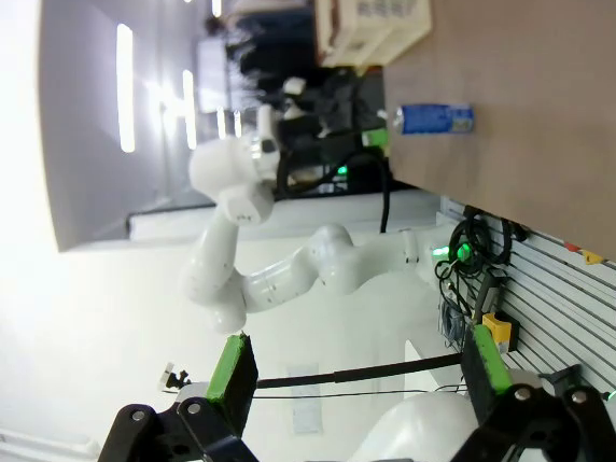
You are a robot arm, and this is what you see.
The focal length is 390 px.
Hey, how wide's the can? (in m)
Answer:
It measures about 0.048 m.
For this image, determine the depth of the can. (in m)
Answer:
Roughly 0.607 m.
